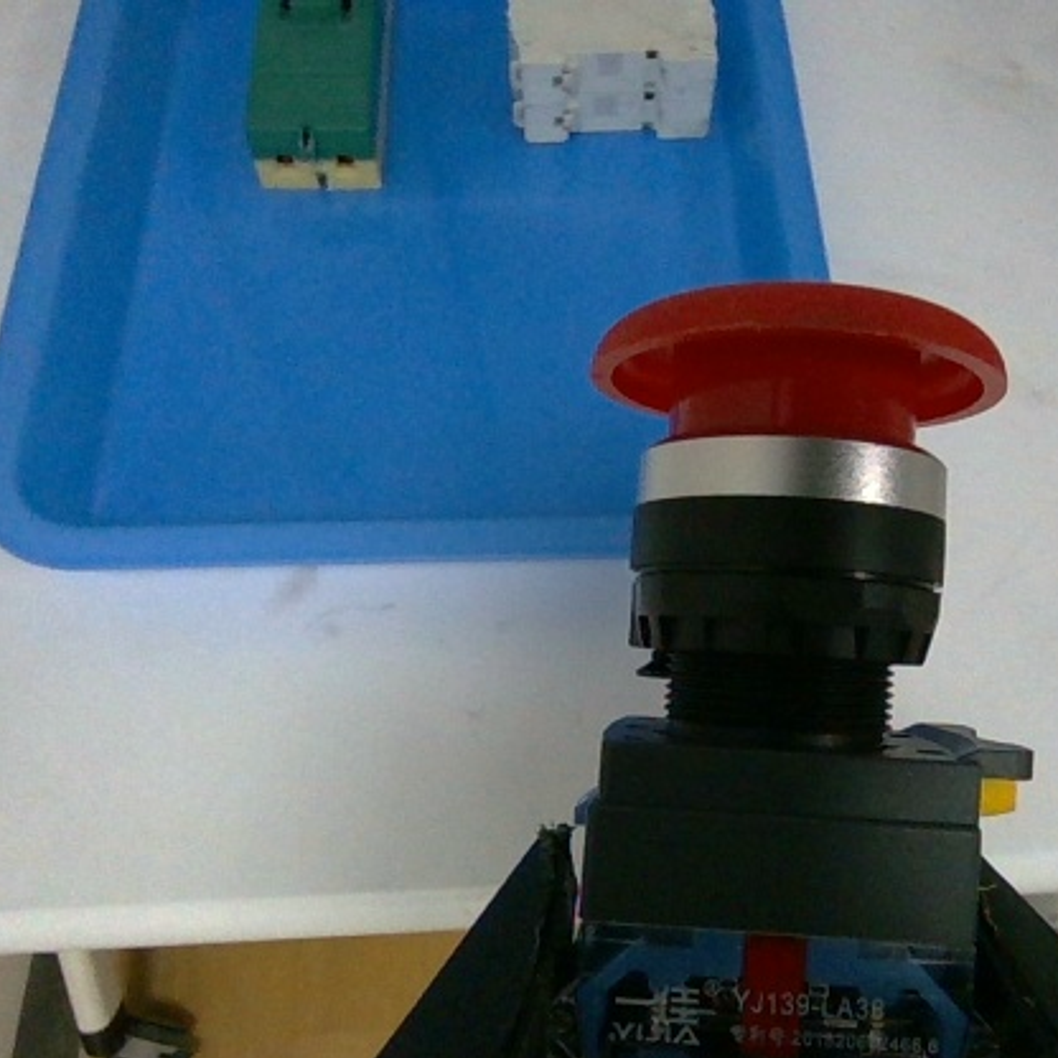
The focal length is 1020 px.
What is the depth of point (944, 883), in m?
0.080
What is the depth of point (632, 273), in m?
0.370
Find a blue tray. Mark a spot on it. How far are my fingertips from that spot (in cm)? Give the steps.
Where the fingertips would meet: pixel (736, 839), depth ≈ 10.2 cm
Blue tray: pixel (245, 375), depth ≈ 34.2 cm
Ahead = object depth − fingertip depth = 34.2 − 10.2 = 24.0 cm
Right of the fingertips ≈ -14.5 cm
Down from the fingertips ≈ -10.6 cm
Total distance = √(ahead² + right² + down²) = √(24.0² + (-14.5)² + (-10.6)²) = 30.0 cm
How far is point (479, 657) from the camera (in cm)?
30.9
